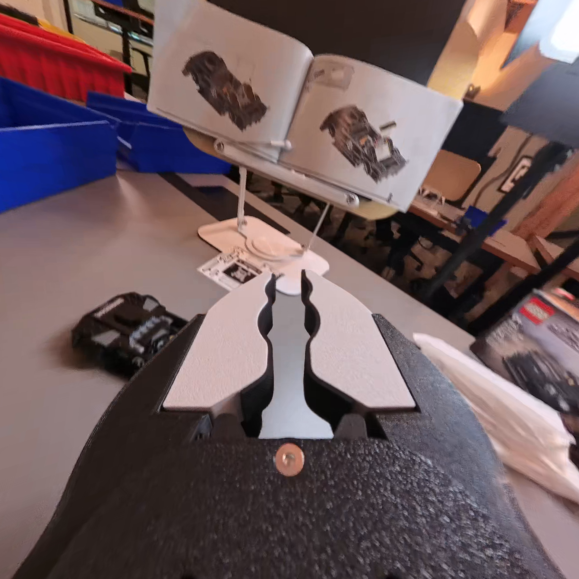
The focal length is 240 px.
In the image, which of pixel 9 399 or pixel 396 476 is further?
pixel 9 399

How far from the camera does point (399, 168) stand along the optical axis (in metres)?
0.30

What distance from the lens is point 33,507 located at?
0.15m

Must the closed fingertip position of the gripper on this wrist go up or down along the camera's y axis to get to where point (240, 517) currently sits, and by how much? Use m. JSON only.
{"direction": "down", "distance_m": 0.048}

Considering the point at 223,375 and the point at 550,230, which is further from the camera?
the point at 550,230

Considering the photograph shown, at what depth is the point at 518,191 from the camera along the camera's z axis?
0.39 m

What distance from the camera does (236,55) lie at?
289 millimetres

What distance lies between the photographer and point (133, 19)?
8.008 ft

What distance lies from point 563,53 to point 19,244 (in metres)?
0.70

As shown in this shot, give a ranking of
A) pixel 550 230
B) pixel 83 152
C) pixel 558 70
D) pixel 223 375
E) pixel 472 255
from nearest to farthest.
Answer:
pixel 223 375
pixel 558 70
pixel 83 152
pixel 472 255
pixel 550 230

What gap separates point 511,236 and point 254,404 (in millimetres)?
2237

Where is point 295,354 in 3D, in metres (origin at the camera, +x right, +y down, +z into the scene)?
(0.007, 0.081, 0.303)

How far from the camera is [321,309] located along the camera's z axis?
98mm

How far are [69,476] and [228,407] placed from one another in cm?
19.0

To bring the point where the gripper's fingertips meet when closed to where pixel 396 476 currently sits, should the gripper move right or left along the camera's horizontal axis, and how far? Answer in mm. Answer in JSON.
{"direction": "right", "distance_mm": 21}

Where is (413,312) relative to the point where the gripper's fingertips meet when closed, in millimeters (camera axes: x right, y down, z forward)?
(241, 53, 326)

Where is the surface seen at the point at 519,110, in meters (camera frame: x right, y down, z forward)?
(0.312, -0.243, 0.330)

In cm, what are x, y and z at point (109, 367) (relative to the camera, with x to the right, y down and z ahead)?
(-16.5, 7.2, 22.3)

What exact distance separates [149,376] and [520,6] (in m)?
7.92

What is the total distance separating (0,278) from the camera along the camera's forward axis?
25.5 cm

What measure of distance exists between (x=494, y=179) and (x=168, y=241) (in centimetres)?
411.2

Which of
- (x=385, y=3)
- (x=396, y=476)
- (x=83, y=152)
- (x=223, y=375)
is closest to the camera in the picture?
(x=396, y=476)

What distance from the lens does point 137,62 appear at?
3.22 metres

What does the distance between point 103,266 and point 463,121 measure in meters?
1.59

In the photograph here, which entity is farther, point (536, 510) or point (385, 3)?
point (385, 3)

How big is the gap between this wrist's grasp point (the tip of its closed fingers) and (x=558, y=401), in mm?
434

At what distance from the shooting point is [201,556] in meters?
0.04
